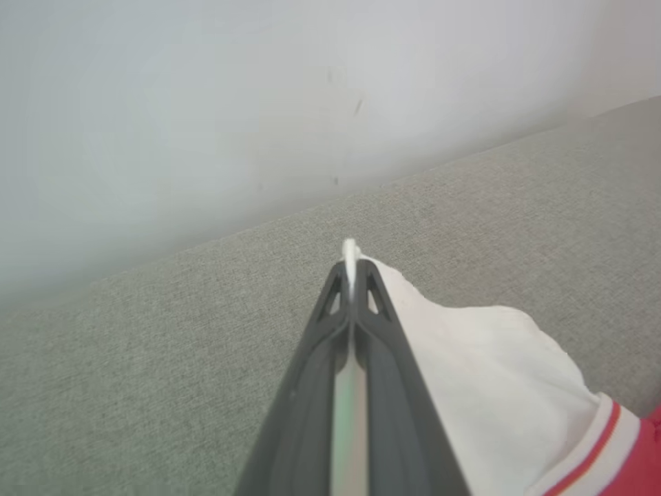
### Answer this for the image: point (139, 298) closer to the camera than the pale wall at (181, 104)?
Yes.

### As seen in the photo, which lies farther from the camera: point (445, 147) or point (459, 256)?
Point (445, 147).

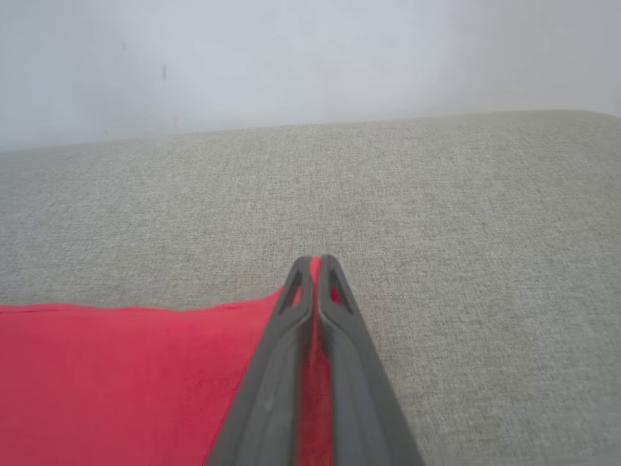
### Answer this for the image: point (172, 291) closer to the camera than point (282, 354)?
No.

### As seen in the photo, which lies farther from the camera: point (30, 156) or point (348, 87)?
Point (348, 87).

